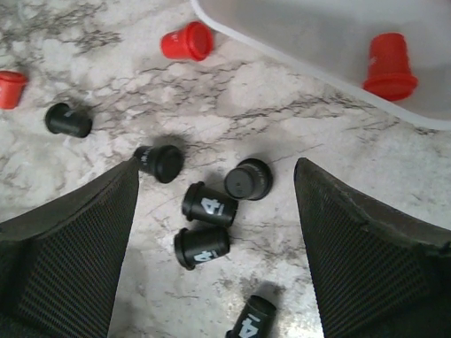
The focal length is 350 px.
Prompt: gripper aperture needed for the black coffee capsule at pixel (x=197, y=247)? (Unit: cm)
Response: The black coffee capsule at pixel (x=197, y=247) has a width of 2.8 centimeters.

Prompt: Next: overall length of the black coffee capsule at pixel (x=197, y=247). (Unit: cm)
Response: The object referred to as the black coffee capsule at pixel (x=197, y=247) is roughly 4.7 centimeters long.

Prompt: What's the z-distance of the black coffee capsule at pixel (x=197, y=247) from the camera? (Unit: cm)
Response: The z-distance from the camera to the black coffee capsule at pixel (x=197, y=247) is 29.3 centimeters.

